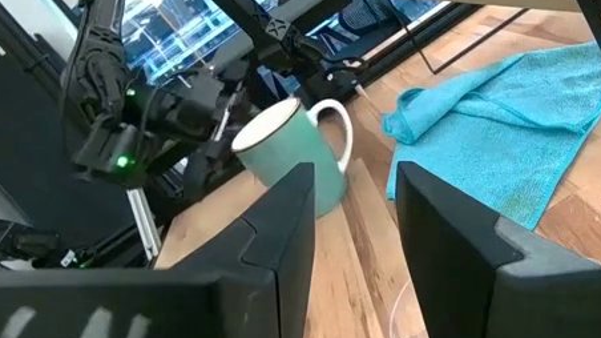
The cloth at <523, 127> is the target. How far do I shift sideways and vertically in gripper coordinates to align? right: 184 millimeters, down: 107 millimeters
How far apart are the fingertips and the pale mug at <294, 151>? ~379 millimeters
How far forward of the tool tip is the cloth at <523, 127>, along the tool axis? ~280 millimeters
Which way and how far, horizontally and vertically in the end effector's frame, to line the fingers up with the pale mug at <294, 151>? left: 39 millimeters, down: 163 millimeters
